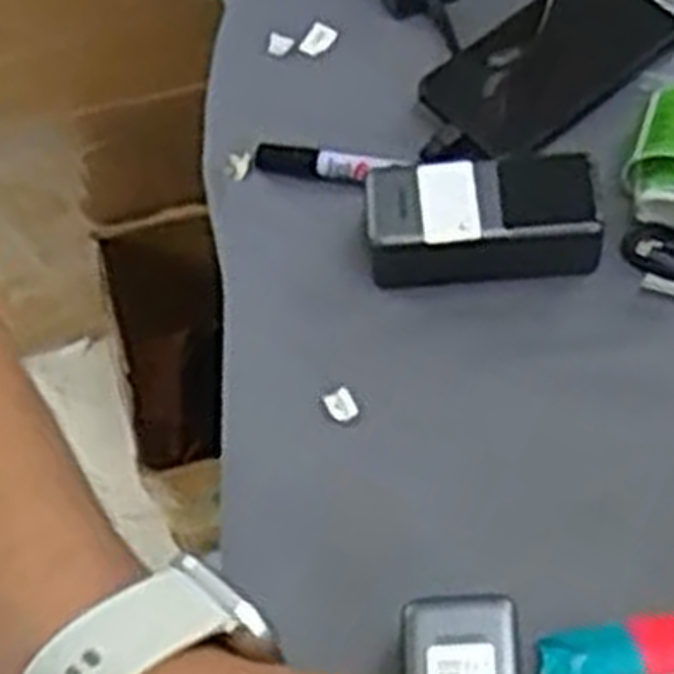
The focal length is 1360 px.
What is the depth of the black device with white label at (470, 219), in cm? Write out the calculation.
Edge pixels: (365, 232), (599, 215)
Physical size: about 13.1 cm
Size in the image = sqrt((599 - 365)^2 + (232 - 215)^2) = 235 px
Depth = focal length * physical size / size in the image = 1360 * 13.1 / 235 = 75.8 cm
